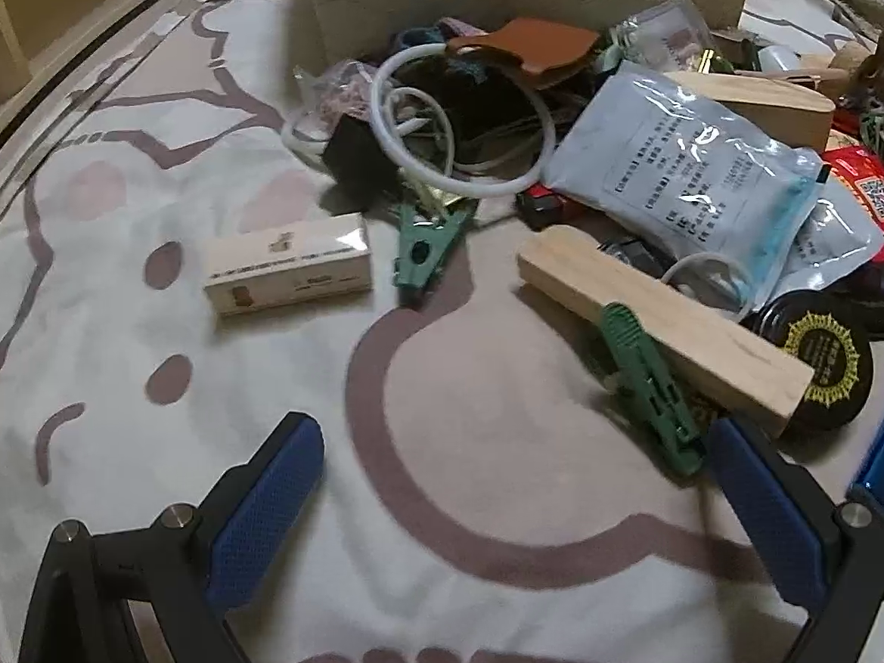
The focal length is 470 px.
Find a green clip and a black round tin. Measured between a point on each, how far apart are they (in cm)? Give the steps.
Green clip: pixel (649, 390), depth ≈ 11.5 cm
Black round tin: pixel (820, 356), depth ≈ 12.1 cm
Offset across the image ≈ 6.1 cm
Depth offset = 12.1 − 11.5 = 0.6 cm
Total distance = √(offset across the image² + depth offset²) = √(6.1² + 0.6²) = 6.1 cm
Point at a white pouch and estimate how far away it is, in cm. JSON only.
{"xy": [683, 167], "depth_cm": 16.0}
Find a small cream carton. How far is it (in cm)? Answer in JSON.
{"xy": [288, 274], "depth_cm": 13.0}
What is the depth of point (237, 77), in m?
0.240
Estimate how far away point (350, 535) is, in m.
0.099
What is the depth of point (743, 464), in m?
0.088
